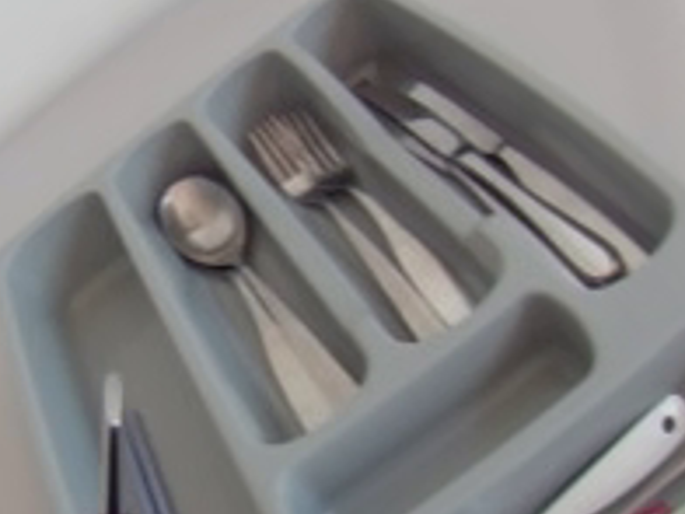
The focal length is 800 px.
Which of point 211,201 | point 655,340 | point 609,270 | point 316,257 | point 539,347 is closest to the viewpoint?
point 655,340

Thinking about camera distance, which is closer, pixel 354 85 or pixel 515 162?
pixel 515 162

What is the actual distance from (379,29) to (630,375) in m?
0.28

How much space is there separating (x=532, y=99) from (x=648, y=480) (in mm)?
167

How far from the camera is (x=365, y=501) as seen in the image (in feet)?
0.97

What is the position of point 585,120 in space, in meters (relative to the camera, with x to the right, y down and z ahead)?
(0.103, -0.057, 0.319)

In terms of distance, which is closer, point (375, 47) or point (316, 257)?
point (316, 257)

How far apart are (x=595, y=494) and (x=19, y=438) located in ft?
1.05

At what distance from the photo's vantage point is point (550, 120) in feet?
1.12

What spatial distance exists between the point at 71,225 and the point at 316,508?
238 mm

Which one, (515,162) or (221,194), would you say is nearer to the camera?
(515,162)

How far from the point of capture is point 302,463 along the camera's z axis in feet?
0.93

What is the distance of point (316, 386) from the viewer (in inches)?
14.02

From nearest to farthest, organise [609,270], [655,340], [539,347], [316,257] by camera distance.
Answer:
1. [655,340]
2. [539,347]
3. [609,270]
4. [316,257]

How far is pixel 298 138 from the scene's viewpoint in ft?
1.48

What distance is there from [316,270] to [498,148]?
11.1 centimetres

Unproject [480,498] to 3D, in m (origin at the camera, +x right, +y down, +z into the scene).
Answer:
(0.048, 0.077, 0.252)

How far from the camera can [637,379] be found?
25.7 centimetres

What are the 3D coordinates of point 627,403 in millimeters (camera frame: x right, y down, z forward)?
(100, 47, 259)

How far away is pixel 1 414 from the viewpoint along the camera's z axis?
1.451ft

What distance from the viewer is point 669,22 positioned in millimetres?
404

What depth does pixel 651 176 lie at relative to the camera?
0.29 metres

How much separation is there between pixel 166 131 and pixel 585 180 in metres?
0.23
